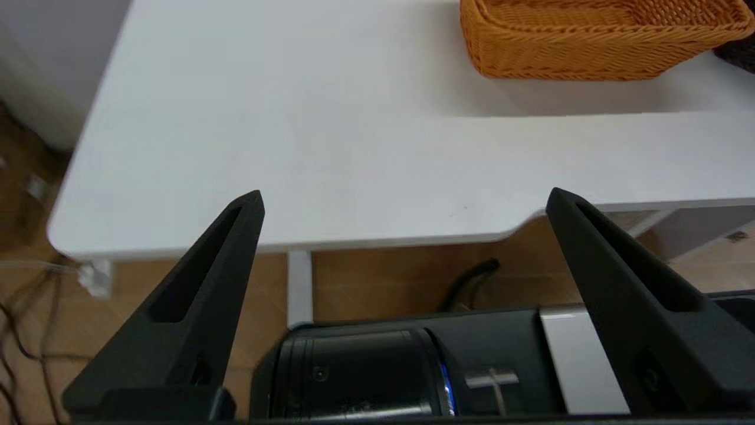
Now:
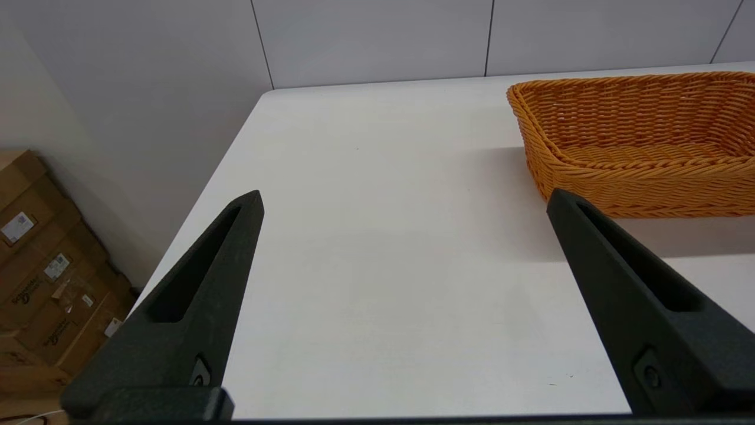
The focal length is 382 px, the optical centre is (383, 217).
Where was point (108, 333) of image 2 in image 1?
[33, 193]
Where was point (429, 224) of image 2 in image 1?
[363, 79]
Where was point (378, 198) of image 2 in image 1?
[314, 51]
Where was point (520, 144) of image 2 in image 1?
[456, 1]
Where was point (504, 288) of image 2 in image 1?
[425, 139]
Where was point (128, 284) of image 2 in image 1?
[40, 141]
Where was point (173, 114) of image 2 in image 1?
out of view
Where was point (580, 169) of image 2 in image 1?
[501, 30]
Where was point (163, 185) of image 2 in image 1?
[56, 23]
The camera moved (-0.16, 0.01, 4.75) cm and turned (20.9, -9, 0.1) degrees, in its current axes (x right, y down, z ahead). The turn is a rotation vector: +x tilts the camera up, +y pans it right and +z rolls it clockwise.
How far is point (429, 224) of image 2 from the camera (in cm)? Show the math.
In image 1: (363, 79)
Lens distortion: small
Without the rotation = (363, 79) rotated by (-20.9, 9, -0.1) degrees = (423, 224)
Disparity in x = 423 − 429 = -6 px, too small to triangulate
Estimated depth ≈ 41.3 cm
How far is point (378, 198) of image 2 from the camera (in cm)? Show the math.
In image 1: (314, 51)
Lens distortion: small
Without the rotation = (314, 51) rotated by (-20.9, 9, -0.1) degrees = (378, 201)
Disparity in y = 201 − 198 = 3 px, too small to triangulate
Estimated depth ≈ 45.0 cm
